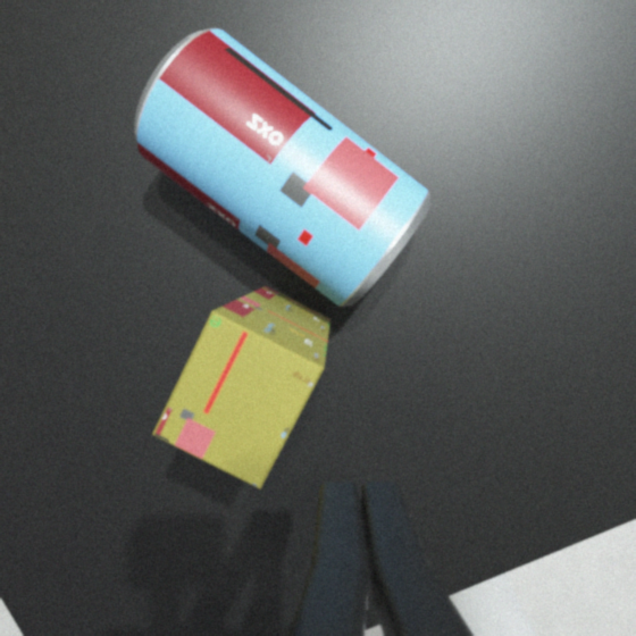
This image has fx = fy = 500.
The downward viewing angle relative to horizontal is 82 degrees.
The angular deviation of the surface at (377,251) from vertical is 84 degrees.
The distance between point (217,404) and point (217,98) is 12 centimetres.
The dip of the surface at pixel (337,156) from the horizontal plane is 32 degrees.
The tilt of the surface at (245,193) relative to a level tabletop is 31 degrees.
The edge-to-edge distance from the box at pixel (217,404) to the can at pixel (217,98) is 1 centimetre.
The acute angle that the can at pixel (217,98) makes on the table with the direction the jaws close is 37 degrees.
